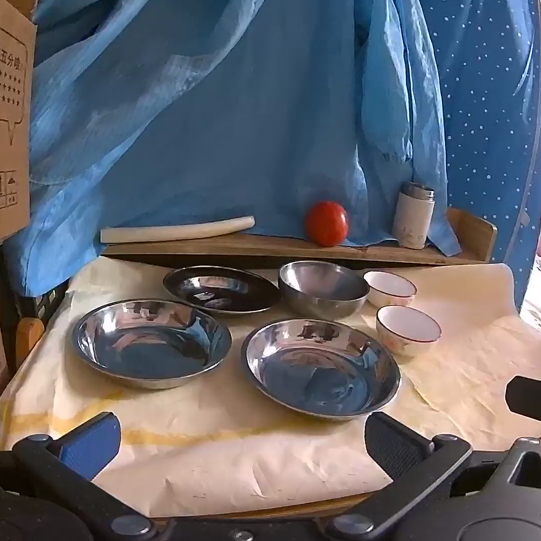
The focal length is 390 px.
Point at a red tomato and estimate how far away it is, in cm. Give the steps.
Pixel: (327, 220)
Endpoints: (305, 224), (347, 224)
Size in pixels = 347 - 305 = 42 px
Actual size ≈ 6.6 cm
Distance = focal length · actual size / size in pixels = 390 · 6.6 / 42 = 61.3 cm
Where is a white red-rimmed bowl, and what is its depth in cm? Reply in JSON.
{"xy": [394, 323], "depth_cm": 48.1}
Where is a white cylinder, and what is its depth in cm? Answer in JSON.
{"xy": [414, 207], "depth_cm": 59.4}
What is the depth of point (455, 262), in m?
0.619
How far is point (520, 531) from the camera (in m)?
0.047
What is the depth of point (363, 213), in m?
0.626
